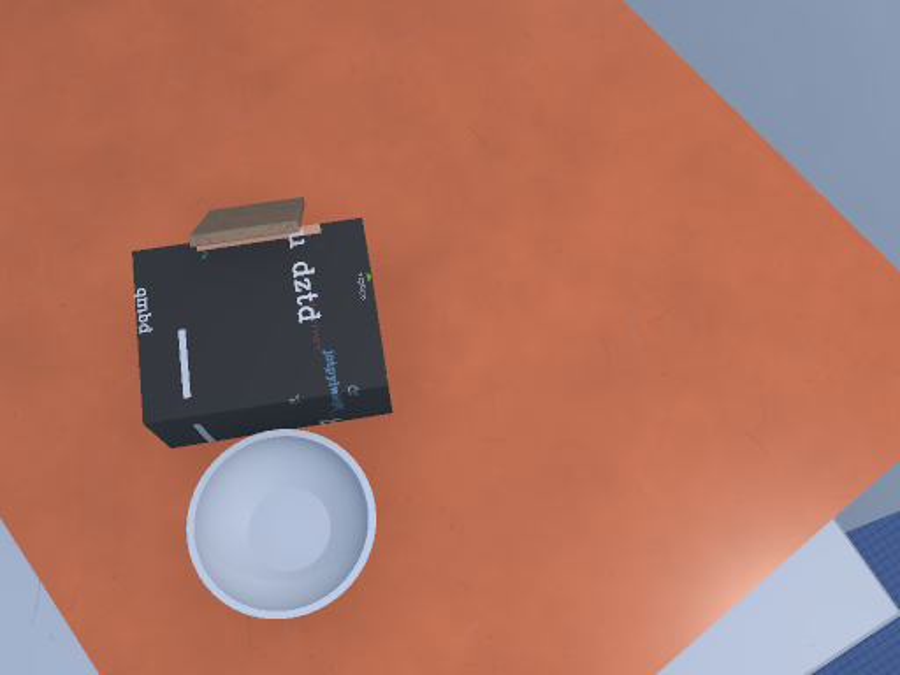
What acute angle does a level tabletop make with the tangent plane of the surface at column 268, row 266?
Approx. 0 deg.
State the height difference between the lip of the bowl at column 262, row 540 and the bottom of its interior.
Approx. 1.0 inches.
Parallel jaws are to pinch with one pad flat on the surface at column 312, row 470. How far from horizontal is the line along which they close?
Approx. 52 deg.
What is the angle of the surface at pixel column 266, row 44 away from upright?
Approx. 90 deg.
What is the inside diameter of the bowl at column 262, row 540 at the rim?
Approx. 3.2 inches.
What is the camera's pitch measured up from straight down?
Approx. 20 deg.
